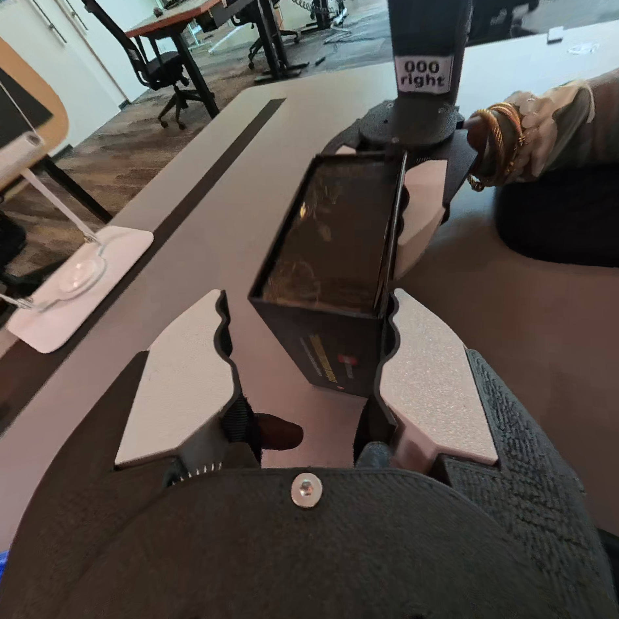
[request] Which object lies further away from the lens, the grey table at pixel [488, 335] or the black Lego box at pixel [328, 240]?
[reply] grey table
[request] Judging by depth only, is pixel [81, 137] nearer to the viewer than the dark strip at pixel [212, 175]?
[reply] no
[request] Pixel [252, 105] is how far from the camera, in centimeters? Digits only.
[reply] 63.0
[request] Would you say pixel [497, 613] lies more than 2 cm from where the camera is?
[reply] yes
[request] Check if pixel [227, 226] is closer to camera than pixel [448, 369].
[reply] no
